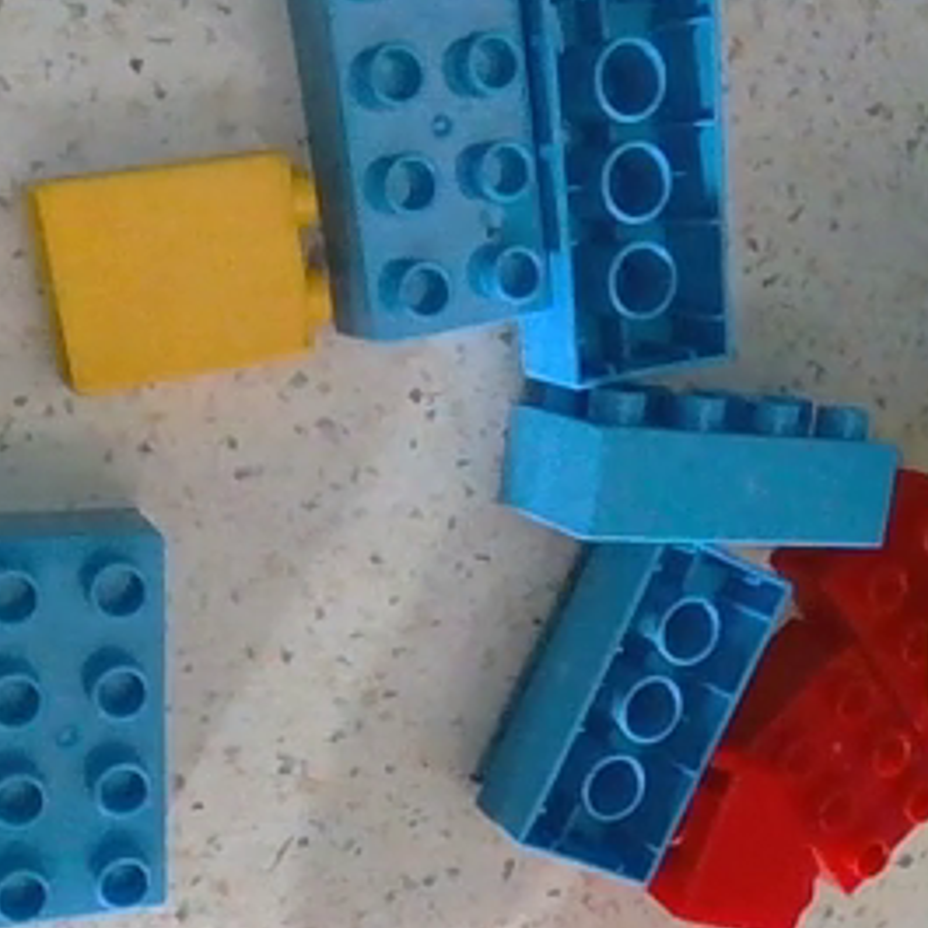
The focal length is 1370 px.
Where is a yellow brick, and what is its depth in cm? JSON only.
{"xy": [183, 274], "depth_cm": 20.5}
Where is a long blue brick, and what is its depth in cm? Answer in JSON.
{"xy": [642, 663], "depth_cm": 25.3}
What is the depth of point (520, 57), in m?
0.208
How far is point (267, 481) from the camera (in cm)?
23.5
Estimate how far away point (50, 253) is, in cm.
19.7
